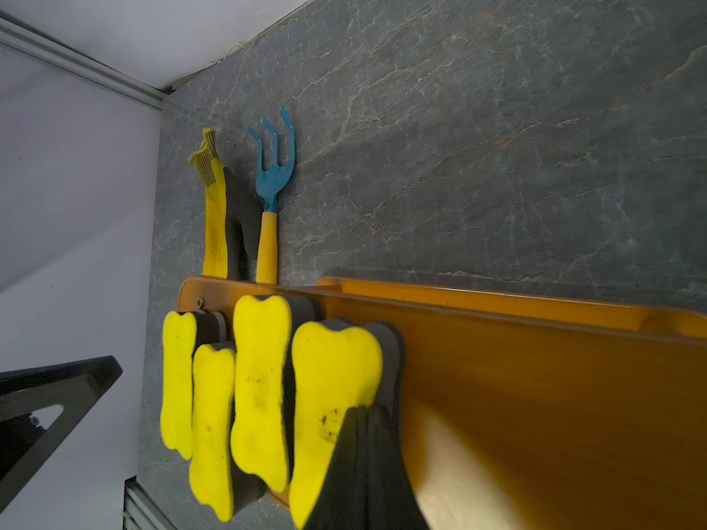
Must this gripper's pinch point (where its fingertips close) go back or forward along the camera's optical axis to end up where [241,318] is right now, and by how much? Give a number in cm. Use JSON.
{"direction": "forward", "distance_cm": 3.7}

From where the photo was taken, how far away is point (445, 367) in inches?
3.97

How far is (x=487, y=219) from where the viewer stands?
0.752 feet

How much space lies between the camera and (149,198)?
60.5 cm

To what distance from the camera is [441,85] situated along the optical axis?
0.256 m

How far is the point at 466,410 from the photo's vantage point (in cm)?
9.6

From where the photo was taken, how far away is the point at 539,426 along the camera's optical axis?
3.33 inches

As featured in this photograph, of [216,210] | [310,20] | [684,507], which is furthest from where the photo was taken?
[216,210]

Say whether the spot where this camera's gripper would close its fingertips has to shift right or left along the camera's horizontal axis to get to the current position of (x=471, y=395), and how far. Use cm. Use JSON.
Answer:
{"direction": "right", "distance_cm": 3.5}

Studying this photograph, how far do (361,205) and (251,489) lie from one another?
229 millimetres

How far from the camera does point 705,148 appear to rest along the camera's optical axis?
0.531 ft

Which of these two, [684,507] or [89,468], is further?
[89,468]

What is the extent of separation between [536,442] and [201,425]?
0.144 metres

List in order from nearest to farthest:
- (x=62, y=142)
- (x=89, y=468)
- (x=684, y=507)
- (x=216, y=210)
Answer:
(x=684, y=507), (x=216, y=210), (x=62, y=142), (x=89, y=468)

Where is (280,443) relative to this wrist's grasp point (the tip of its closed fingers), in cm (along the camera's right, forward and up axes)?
(-3.1, 2.0, -1.5)

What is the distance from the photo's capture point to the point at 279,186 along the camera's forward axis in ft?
1.191

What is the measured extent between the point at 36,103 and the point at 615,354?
76.3 cm

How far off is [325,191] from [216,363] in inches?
8.80

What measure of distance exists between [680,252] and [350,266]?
237 mm

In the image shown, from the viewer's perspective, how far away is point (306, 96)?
356 mm

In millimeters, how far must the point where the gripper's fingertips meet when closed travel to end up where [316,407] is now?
17

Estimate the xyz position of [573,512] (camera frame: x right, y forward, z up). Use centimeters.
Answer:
(6.0, 8.0, -6.2)

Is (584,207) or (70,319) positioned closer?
(584,207)

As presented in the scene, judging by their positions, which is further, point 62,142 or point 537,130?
point 62,142

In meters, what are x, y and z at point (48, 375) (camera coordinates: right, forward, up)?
(-0.177, 0.179, -0.060)

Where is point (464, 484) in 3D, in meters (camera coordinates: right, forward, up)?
(0.036, 0.097, -0.067)

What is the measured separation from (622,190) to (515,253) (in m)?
0.071
